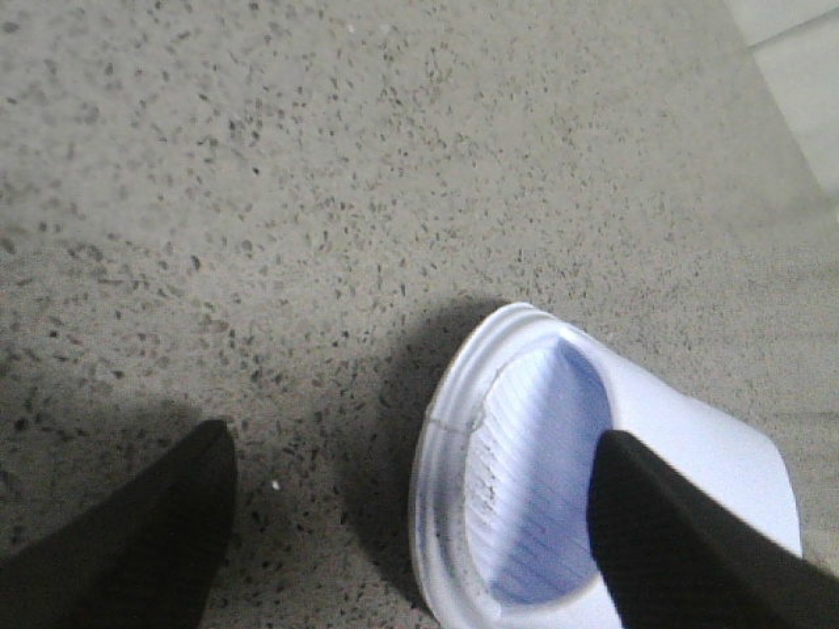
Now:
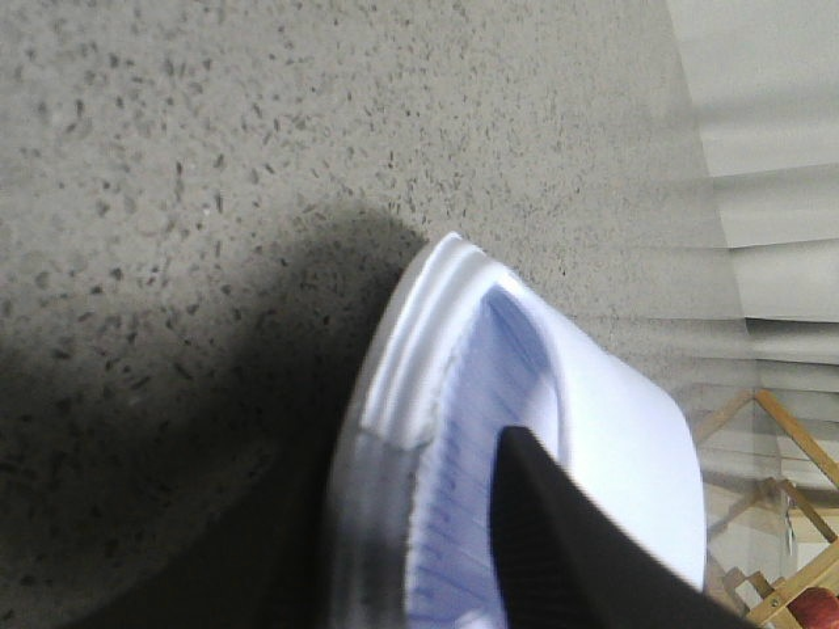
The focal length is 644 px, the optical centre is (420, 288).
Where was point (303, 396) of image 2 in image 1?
hidden
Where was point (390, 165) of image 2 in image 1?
[519, 259]
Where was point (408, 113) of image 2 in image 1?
[531, 220]
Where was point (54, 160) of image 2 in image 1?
[313, 266]
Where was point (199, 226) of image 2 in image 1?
[391, 304]
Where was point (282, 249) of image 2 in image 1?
[444, 321]
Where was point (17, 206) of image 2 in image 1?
[295, 293]
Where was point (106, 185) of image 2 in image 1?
[339, 280]
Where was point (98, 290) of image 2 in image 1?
[336, 344]
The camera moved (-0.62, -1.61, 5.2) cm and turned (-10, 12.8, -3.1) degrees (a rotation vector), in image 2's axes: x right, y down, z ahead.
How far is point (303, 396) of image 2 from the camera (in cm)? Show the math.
Match in image 1: hidden, so can't triangulate
Depth ≈ 14.5 cm
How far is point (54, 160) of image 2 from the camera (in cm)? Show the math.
Match in image 1: (313, 266)
Lens distortion: small
With the camera's turn undone = (313, 266) rotated by (10, -12.8, 3.1) degrees = (157, 135)
Parallax in x = 157 - 54 = 103 px
Pixels from centre = 157 - 420 = -263 px
Depth = (focal length * move right - pixels from centre * move ahead) / parallax = (644 * (-0.62) - (-263) * 5.2) / 103 = (-399.28 - (-1367.6)) / 103 = 968.32 / 103 = 9.4 cm
